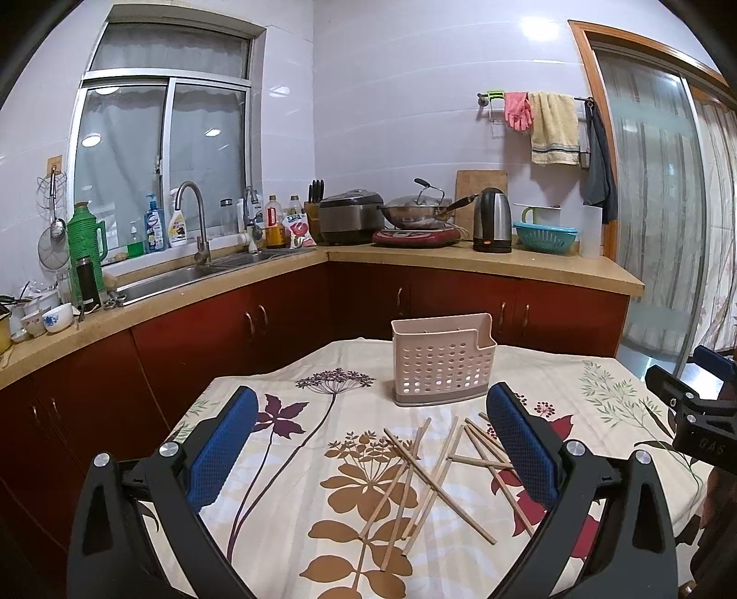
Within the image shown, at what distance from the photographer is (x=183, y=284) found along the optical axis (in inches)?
27.34

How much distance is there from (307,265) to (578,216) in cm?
122.2

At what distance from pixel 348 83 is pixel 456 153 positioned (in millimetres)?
879

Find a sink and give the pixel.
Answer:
[184, 276]

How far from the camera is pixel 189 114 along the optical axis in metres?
1.06

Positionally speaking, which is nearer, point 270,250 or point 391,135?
point 270,250

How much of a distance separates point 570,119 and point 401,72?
0.95 meters

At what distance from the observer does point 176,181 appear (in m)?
1.11

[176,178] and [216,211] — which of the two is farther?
[216,211]

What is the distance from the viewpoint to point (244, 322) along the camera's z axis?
0.82 m

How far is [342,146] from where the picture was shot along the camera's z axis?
1.55 metres

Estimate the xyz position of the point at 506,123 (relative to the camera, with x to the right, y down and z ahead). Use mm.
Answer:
(650, -890, 1016)

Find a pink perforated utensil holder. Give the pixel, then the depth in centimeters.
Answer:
[441,361], 46.2 centimeters

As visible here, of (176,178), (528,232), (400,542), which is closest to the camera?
(400,542)

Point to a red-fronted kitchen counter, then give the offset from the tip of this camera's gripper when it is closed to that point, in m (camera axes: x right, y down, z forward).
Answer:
[483,260], offset (0.338, -0.181, 0.653)

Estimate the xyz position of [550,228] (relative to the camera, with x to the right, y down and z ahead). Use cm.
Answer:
(65.9, -29.8, 85.2)

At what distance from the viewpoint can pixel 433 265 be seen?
877 millimetres

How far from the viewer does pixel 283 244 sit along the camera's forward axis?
1.33 metres

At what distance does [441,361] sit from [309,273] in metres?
0.73

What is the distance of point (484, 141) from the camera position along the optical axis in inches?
44.07

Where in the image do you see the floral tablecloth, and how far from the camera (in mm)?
(285,529), 257 mm
